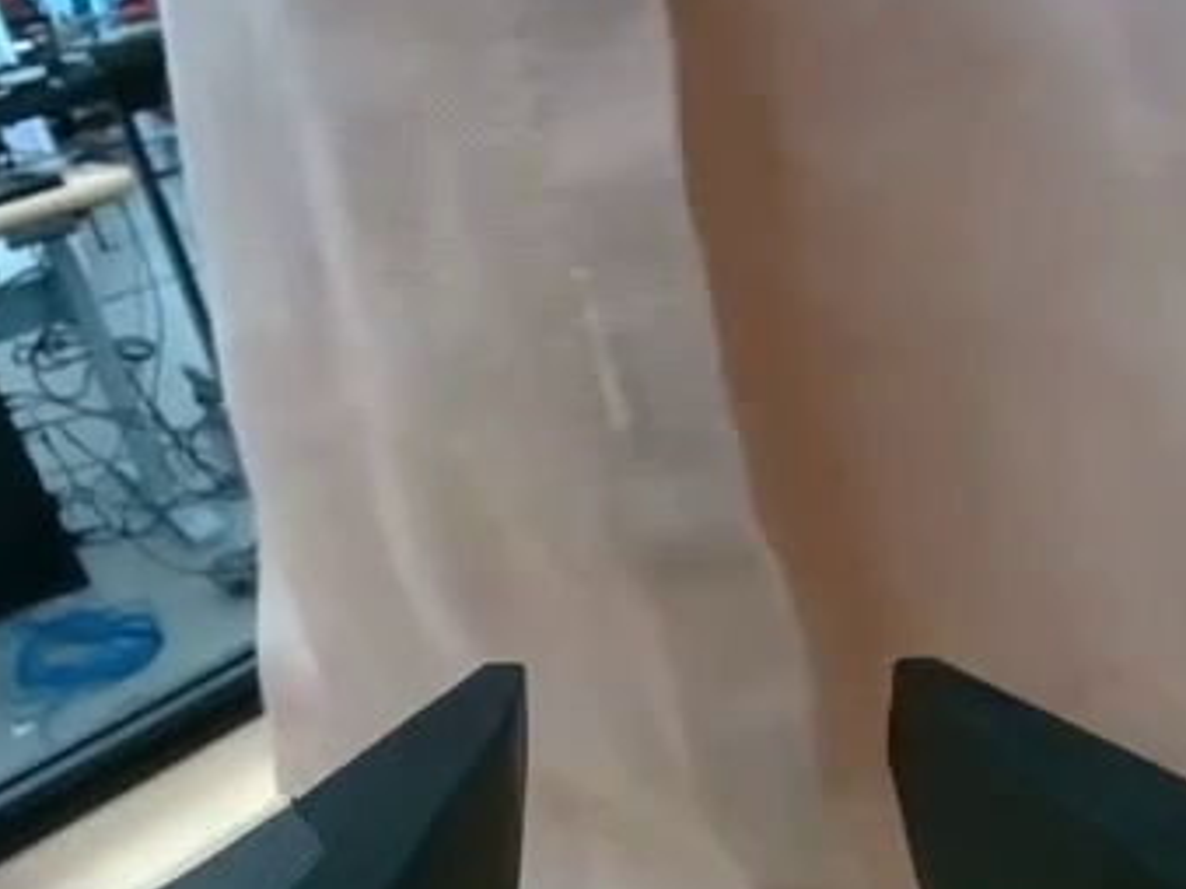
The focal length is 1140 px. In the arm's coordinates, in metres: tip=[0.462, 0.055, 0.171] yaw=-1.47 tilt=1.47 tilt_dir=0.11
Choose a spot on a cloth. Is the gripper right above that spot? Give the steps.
Cloth: pixel (1012, 453)
Where the gripper would land: (726, 816)
Gap right in the image: about 0.034 m
Gap up in the image: about 0.014 m
Image right, in the arm's axes = (cos(yaw), sin(yaw)) = (cos(-1.47), sin(-1.47)) = (0.101, -0.995)
Image up, in the arm's axes = (-sin(yaw), cos(yaw)) = (0.995, 0.101)
Move = gap right * image right + gap up * image up = 0.034 * (0.101, -0.995) + 0.014 * (0.995, 0.101) = (0.017, -0.032) m
New position = tip + move = (0.462, 0.055) + (0.017, -0.032) = (0.479, 0.023) m
Length of the move = sqrt(0.017^2 + (-0.032)^2) = 0.036 m
Lined up (within 0.02 m)? 0.036 >= 0.02, so no
